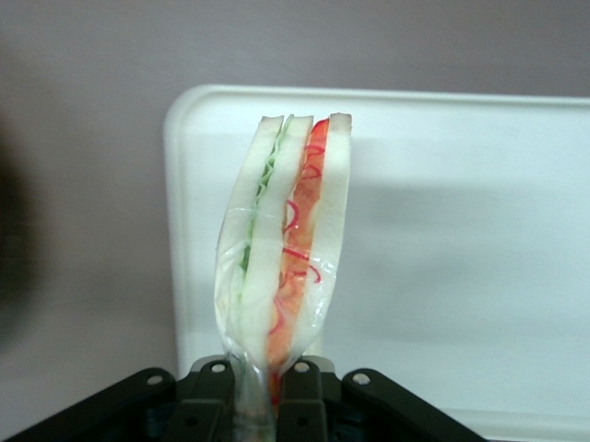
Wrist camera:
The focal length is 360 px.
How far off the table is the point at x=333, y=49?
It's 0 mm up.

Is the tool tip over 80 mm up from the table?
Yes

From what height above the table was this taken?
It's 255 mm up.

